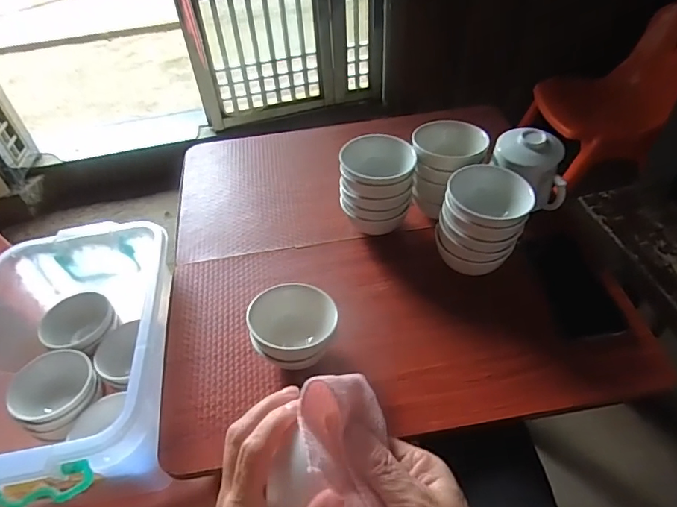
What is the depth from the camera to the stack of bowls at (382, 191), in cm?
67.1
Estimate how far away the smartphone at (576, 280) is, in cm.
62.6
